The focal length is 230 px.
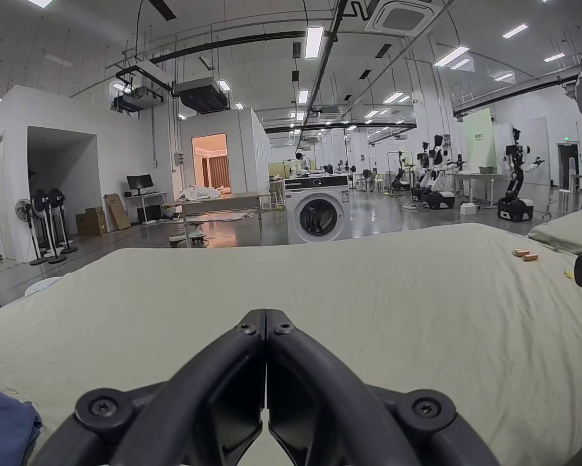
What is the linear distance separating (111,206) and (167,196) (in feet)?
6.269

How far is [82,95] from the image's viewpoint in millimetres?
4460

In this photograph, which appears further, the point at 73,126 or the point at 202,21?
the point at 202,21

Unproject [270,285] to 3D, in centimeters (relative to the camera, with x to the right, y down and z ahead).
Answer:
(-5.7, 15.3, 67.0)

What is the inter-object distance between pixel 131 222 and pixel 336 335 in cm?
632.1

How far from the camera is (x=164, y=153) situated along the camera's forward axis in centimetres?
579.6

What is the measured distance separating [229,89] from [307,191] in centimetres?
809.8

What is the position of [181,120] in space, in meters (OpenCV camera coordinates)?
(-3.449, -3.532, 6.250)

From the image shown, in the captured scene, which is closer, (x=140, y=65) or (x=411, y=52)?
(x=140, y=65)

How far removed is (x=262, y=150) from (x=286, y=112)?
2138mm

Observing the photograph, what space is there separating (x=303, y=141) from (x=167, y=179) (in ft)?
15.694

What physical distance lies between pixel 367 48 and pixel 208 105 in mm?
5763

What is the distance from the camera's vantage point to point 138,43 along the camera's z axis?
4.017 m

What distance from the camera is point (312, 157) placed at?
7987mm

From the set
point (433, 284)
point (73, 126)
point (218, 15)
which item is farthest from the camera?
point (218, 15)

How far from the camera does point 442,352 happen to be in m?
0.332

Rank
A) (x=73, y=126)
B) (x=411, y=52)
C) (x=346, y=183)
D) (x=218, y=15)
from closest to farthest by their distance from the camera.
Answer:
(x=346, y=183), (x=73, y=126), (x=218, y=15), (x=411, y=52)

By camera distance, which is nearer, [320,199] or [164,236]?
[320,199]

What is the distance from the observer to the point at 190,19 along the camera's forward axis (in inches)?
148.71

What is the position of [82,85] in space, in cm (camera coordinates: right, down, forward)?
(-670.7, -466.8, 437.9)

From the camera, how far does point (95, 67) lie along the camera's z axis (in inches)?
164.41

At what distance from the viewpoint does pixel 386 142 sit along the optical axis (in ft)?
25.201

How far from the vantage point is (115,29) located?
310.9cm
